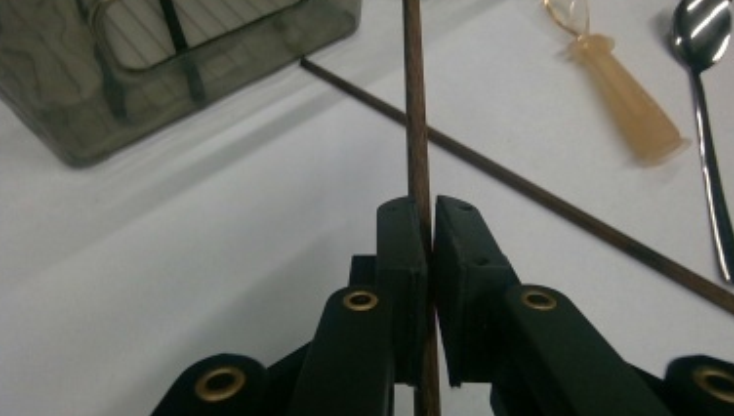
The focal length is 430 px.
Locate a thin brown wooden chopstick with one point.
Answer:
[416,98]

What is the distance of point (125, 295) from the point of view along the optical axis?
0.152 m

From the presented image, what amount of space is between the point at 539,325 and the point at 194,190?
14.8 centimetres

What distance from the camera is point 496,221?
0.178m

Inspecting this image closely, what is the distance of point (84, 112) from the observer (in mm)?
152

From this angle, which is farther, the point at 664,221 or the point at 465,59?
the point at 465,59

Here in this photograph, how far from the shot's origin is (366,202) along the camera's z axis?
0.583ft

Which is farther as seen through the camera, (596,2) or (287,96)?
(596,2)

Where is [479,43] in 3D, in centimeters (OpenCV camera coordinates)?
(6.1, -9.0, 22.8)

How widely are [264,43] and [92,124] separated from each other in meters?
0.074

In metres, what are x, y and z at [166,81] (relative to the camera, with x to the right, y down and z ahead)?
(-0.077, -0.049, 0.165)

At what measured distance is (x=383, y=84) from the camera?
0.684 feet

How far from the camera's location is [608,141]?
0.672 ft

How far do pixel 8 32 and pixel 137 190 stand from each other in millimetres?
66

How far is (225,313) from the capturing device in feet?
0.499

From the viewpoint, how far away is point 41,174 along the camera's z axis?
0.170m

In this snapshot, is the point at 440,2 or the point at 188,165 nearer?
the point at 188,165

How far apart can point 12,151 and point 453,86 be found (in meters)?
0.193
